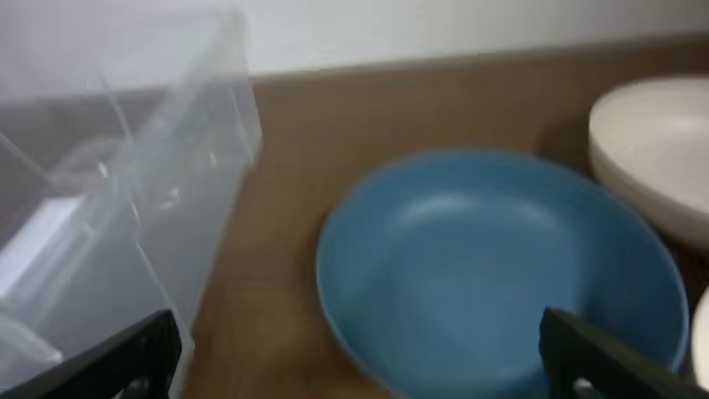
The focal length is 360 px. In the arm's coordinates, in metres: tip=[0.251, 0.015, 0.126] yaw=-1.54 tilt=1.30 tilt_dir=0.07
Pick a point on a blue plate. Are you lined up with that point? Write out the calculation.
Blue plate: at (476, 237)
Spot straight below the gripper: below the picture
Gap right in the picture: about 0.084 m
Gap up in the picture: about 0.148 m
Picture right, in the arm's axes = (cos(yaw), sin(yaw)) = (cos(-1.54), sin(-1.54)) = (0.031, -1.000)
Picture up, in the arm's axes = (-sin(yaw), cos(yaw)) = (1.000, 0.031)
Move = gap right * picture right + gap up * picture up = 0.084 * (0.031, -1.000) + 0.148 * (1.000, 0.031) = (0.151, -0.079) m
New position = tip + move = (0.251, 0.015) + (0.151, -0.079) = (0.402, -0.064) m
Distance to move = sqrt(0.151^2 + (-0.079)^2) = 0.170 m
Lined up (within 0.02 m)? 0.170 >= 0.02, so no
